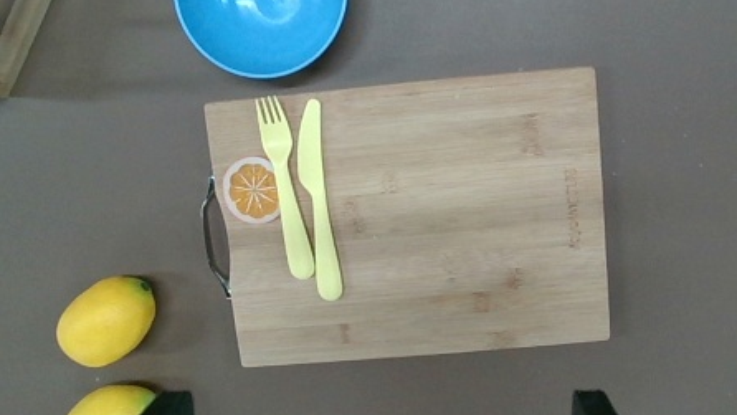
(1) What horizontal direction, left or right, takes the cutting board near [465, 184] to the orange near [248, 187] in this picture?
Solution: left
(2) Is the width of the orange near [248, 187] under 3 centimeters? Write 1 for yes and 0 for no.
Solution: 0
